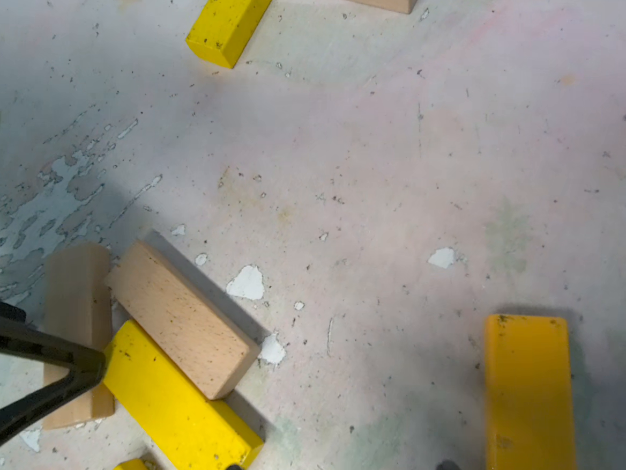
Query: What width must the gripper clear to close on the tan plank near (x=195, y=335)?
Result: about 3.2 centimeters
